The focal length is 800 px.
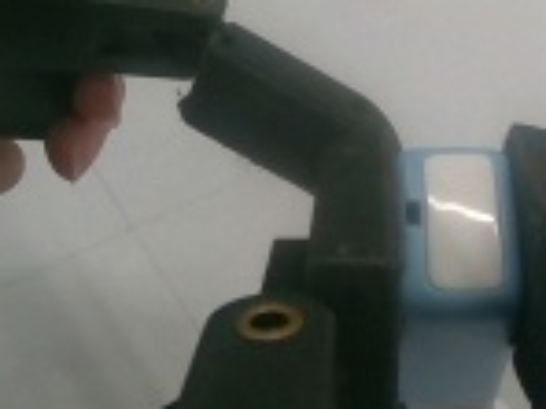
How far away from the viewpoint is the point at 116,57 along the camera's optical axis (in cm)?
15.0

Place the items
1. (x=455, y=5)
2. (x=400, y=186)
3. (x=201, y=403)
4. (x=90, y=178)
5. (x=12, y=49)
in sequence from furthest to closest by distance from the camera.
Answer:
1. (x=455, y=5)
2. (x=90, y=178)
3. (x=12, y=49)
4. (x=400, y=186)
5. (x=201, y=403)

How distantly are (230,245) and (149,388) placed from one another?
0.059 meters

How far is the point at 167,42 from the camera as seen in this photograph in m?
0.149

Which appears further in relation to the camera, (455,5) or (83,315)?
(455,5)

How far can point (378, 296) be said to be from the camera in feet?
0.241

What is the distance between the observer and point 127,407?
0.765 ft

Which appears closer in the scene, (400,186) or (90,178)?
(400,186)

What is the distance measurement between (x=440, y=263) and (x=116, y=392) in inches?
6.67

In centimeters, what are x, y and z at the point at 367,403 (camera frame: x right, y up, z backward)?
(0.9, -1.8, -7.5)

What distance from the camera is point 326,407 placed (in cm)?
6.0

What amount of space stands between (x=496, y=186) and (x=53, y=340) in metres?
0.195

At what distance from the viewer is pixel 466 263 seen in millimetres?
87

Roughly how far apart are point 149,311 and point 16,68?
126 mm

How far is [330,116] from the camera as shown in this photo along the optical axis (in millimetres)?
145

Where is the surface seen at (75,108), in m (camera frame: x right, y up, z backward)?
(-0.038, 0.019, -0.163)

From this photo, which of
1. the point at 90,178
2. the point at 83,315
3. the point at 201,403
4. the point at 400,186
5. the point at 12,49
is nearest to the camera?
the point at 201,403

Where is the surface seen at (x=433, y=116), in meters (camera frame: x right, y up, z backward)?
(0.064, 0.035, -0.311)

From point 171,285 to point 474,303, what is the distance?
0.622 feet

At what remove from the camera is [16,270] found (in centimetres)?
28.7

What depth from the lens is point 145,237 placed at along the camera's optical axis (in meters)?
0.287
